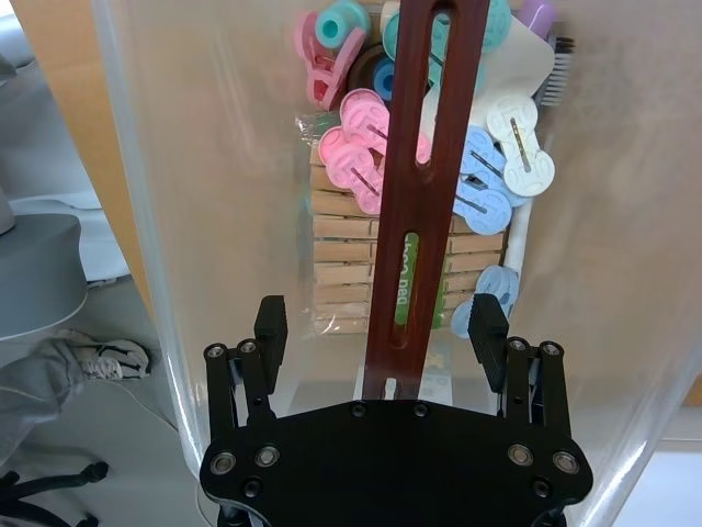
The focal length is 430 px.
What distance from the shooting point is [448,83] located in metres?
0.113

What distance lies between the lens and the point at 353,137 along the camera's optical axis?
8.93 inches

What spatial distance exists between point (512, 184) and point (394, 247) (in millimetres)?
139

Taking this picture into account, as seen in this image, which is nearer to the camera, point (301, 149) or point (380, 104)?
point (380, 104)

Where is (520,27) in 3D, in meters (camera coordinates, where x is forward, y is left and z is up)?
(0.210, -0.084, 0.116)

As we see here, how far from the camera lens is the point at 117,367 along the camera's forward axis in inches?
41.44

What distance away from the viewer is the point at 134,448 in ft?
4.312

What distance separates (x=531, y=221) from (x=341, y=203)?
128mm

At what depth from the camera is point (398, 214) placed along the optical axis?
11.4cm

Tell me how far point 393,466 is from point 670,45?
258 millimetres

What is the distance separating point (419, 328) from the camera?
144mm

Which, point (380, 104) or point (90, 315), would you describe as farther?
point (90, 315)

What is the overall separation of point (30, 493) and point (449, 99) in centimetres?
172.3

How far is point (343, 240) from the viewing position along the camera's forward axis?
0.276 m

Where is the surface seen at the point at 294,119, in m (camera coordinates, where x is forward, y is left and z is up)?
(0.273, 0.034, 0.092)

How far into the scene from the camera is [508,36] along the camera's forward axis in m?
0.210

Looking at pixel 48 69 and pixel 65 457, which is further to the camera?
pixel 65 457

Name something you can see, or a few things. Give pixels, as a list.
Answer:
- handle (422,165)
